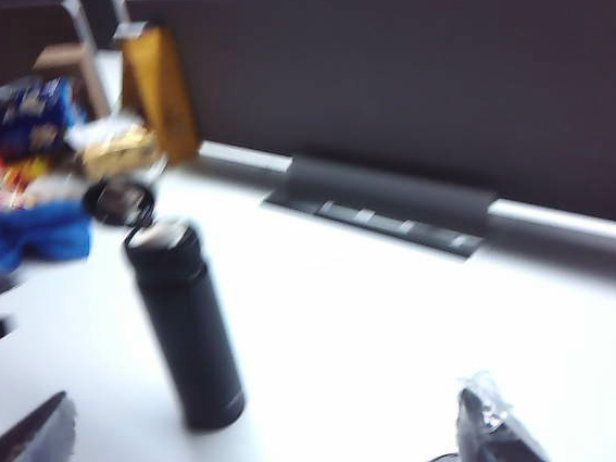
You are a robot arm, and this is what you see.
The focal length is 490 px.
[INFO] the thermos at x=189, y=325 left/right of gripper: Left.
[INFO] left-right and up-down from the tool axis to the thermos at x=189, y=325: 96mm left, 217mm down.
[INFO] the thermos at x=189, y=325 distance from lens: 404mm.
